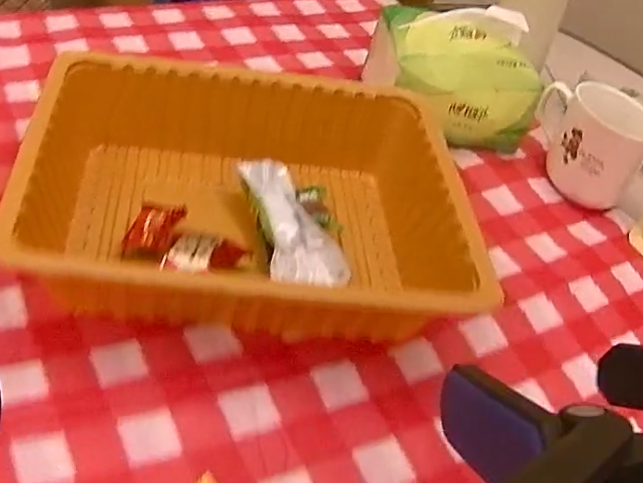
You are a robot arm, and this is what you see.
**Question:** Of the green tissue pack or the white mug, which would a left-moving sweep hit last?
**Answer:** the green tissue pack

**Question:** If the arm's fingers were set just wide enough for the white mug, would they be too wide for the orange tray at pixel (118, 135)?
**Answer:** no

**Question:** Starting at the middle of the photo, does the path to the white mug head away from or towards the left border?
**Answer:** away from

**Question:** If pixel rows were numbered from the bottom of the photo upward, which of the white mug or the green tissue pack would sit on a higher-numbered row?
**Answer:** the green tissue pack

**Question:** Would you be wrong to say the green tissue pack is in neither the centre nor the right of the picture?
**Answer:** yes

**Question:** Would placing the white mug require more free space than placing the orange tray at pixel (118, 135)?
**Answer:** no

